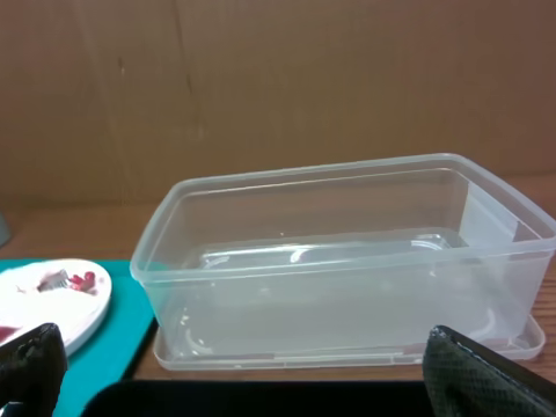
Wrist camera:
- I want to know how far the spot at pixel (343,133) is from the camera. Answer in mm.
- 586 millimetres
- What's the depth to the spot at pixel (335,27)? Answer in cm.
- 51.7 centimetres
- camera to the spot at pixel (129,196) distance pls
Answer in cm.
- 65.1 centimetres
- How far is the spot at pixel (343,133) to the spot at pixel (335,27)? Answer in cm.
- 15.0 centimetres
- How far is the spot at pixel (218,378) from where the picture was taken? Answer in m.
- 0.306 metres
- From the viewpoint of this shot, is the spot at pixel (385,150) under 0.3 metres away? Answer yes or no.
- No
